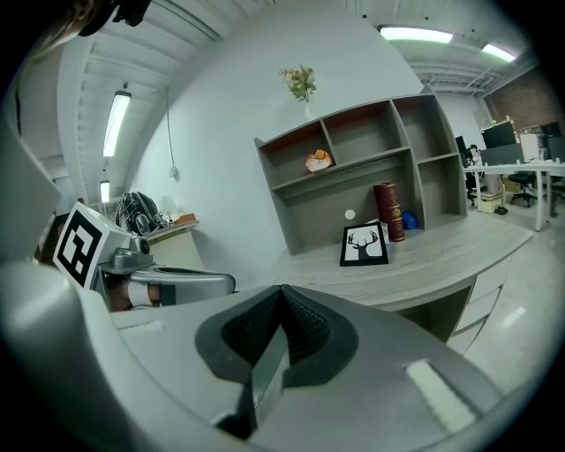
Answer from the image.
Give the depth of the spot at pixel (377, 199) relative to the camera. Report lengths in cm.
Answer:
Roughly 52.3 centimeters
Tell me the distance from the viewpoint to the spot at pixel (193, 118). Report lengths in cm.
Answer:
Roughly 83.2 centimeters
How much distance lies between the spot at pixel (250, 250) and the spot at pixel (346, 305), point to point (cm)?
Answer:
Roughly 89.1 centimeters
